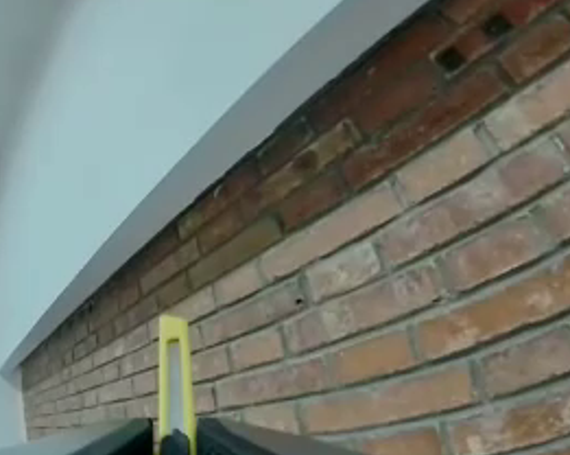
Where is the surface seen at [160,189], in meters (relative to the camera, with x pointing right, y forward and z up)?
(-0.205, 0.527, 0.068)

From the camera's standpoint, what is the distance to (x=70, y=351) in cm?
96.9

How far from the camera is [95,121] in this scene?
731mm

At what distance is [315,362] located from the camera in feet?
1.489

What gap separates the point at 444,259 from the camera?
1.278 feet

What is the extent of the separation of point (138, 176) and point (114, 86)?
0.313 metres

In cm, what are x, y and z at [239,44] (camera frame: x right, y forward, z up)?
(-5.2, 44.0, 25.7)

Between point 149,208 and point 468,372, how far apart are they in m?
0.540

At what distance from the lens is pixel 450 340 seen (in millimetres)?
366

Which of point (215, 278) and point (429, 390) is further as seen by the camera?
point (215, 278)

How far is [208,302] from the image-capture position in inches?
23.46

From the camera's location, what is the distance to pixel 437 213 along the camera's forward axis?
1.322 ft

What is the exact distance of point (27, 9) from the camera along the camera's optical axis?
1.297 m

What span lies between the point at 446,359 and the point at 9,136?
2695mm

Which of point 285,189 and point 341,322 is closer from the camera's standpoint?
point 341,322

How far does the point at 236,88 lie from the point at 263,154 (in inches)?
6.25

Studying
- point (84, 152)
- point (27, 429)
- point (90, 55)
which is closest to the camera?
point (84, 152)

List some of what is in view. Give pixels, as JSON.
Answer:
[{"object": "utility knife", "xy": [171, 366]}]
